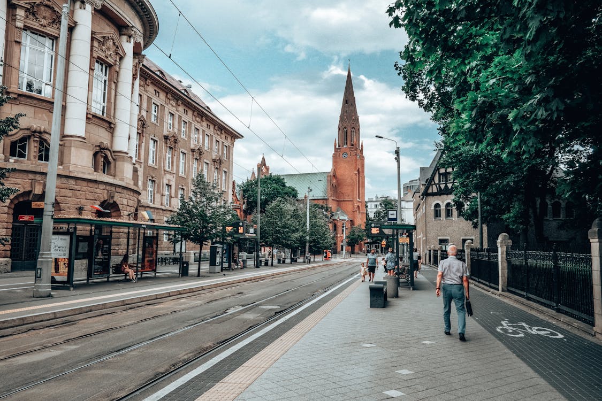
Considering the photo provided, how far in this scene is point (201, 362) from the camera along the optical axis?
6.20 meters

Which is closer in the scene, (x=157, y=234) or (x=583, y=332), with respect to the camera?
(x=583, y=332)

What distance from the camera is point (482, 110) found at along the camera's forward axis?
24.3 ft

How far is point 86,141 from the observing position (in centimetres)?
2389

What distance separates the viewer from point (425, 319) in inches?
385

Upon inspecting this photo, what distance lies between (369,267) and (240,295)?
791 cm

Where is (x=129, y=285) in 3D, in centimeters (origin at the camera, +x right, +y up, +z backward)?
(-711, -354, -1803)

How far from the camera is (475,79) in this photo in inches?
325

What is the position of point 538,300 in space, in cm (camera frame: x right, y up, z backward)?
(653, -275, -1196)

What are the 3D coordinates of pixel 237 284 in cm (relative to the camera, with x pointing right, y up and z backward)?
(-300, -401, -2067)

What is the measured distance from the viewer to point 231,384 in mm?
5016

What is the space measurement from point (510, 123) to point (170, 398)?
629cm

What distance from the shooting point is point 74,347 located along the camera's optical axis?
721cm

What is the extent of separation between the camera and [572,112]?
6.84 m

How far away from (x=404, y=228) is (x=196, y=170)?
34.3 metres

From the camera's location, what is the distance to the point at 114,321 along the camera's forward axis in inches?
387

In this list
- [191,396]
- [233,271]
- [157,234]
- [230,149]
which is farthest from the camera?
[230,149]

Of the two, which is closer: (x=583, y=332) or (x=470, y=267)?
(x=583, y=332)

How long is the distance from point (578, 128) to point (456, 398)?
5.73 meters

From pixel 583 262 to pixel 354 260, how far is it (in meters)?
56.7

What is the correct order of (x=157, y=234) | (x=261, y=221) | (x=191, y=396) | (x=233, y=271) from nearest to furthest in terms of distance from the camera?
1. (x=191, y=396)
2. (x=157, y=234)
3. (x=233, y=271)
4. (x=261, y=221)

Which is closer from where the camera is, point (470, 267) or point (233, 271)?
point (470, 267)

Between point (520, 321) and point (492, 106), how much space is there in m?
5.18
